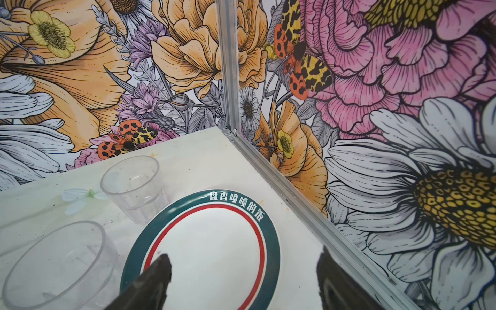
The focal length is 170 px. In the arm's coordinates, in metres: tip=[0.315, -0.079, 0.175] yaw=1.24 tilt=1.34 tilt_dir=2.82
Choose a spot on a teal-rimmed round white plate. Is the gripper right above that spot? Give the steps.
Teal-rimmed round white plate: pixel (215, 235)
Where the gripper would land: below the picture
Offset right in the picture ≈ -0.045 m
Offset up in the picture ≈ 0.097 m
Picture right, in the arm's axes = (cos(yaw), sin(yaw)) = (cos(1.24), sin(1.24)) = (0.325, 0.946)
Picture up, in the arm's axes = (-sin(yaw), cos(yaw)) = (-0.946, 0.325)
Move = offset right × picture right + offset up × picture up = -0.045 × (0.325, 0.946) + 0.097 × (-0.946, 0.325) = (-0.106, -0.011) m
Goal = tip + move = (0.315, -0.079) + (-0.106, -0.011) = (0.209, -0.090) m
Distance to move = √((-0.106)² + (-0.011)²) = 0.107 m
Lined up (within 0.02 m)? 0.107 ≥ 0.02, so no
